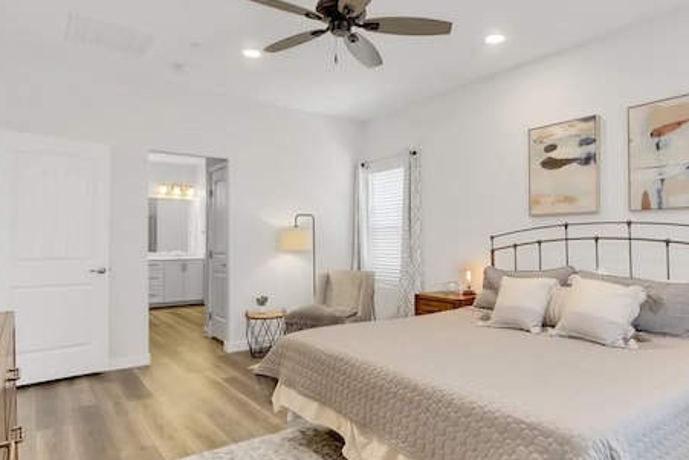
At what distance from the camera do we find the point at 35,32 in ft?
13.2

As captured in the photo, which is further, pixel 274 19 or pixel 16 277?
pixel 16 277

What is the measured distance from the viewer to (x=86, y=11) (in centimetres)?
362

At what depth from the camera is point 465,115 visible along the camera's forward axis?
4.81 metres

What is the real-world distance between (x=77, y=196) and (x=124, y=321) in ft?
4.12

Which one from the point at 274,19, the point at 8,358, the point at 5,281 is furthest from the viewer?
the point at 5,281

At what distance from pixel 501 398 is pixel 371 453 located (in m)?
0.84

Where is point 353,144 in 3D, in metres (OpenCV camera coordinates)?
(0.15, -1.13, 6.39)

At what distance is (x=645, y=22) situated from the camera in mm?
3312

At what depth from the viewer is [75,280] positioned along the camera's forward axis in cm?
456

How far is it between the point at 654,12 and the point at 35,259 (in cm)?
527

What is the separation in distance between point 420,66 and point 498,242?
1.78 meters

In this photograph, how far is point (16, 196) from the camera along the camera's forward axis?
14.2ft

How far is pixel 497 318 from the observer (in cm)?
312

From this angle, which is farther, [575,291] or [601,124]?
[601,124]

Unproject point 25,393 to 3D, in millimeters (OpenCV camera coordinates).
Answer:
(-2582, 1347, 4143)

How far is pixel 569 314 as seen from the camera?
2730 mm

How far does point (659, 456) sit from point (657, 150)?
2439 mm

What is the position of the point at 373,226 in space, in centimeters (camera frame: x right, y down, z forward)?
(39, -3, 608)

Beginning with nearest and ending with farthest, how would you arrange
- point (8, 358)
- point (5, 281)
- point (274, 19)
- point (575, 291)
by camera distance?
point (8, 358)
point (575, 291)
point (274, 19)
point (5, 281)

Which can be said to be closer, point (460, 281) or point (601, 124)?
point (601, 124)

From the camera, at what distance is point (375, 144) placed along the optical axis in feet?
20.5

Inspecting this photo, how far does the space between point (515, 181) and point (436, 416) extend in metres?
2.92
